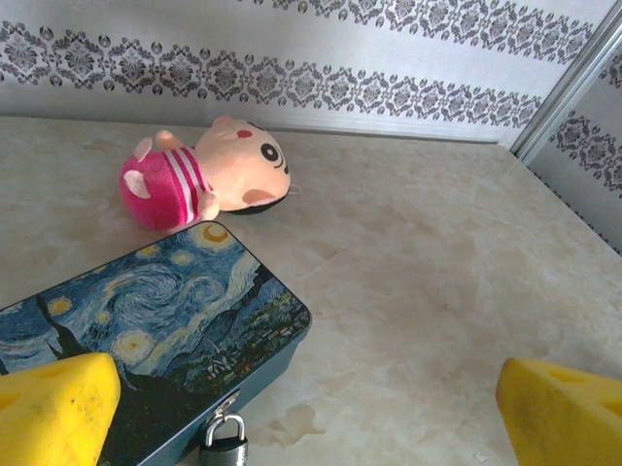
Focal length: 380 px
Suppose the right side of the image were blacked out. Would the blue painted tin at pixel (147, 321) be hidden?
No
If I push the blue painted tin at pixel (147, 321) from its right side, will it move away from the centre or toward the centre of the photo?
Away from the centre
